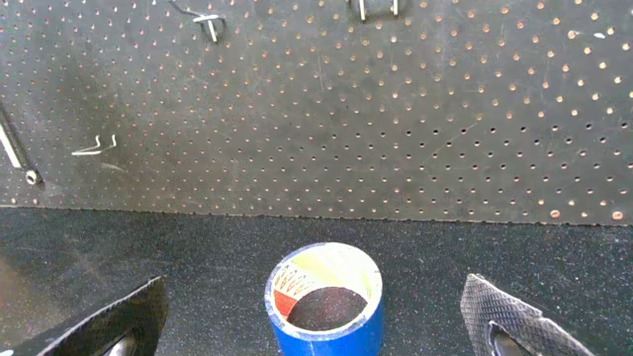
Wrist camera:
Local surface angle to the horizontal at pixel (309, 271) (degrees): 87
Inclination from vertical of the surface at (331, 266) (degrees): 5
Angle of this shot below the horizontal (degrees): 28
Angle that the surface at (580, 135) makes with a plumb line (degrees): 5
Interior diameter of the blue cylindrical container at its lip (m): 0.080
